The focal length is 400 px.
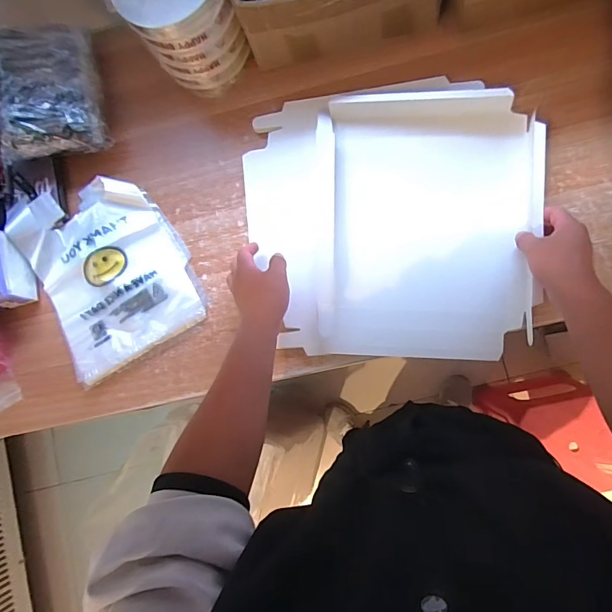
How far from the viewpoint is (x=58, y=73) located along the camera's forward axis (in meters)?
0.60

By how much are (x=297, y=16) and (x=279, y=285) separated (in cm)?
32.5

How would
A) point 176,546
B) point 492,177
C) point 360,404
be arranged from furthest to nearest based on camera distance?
point 360,404 > point 492,177 > point 176,546

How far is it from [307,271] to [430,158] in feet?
0.75

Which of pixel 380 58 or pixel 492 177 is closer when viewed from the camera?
pixel 492 177

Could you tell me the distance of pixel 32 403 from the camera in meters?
0.58

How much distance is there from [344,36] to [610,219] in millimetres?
428

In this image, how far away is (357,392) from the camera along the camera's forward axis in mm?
1326

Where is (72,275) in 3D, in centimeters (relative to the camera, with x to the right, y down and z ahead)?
(-33.6, -4.2, 60.9)

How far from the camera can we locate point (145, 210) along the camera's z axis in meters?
0.61

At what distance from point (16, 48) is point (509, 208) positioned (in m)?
0.71

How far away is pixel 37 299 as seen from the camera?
24.39 inches

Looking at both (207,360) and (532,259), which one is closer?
(532,259)

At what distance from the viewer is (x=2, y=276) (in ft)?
1.91

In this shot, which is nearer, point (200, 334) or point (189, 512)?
point (189, 512)

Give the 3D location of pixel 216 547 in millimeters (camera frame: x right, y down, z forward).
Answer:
(-62, 172, 278)

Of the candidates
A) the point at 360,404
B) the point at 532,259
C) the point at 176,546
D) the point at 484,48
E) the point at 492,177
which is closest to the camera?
the point at 176,546

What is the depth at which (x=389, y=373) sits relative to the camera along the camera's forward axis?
1.36m

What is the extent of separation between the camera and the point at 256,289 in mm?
459

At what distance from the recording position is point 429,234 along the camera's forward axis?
0.53 meters

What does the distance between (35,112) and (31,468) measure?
130.5 centimetres

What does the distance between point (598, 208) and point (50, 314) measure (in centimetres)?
77.3

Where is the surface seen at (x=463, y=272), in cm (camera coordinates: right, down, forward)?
(20.6, -4.2, 50.0)
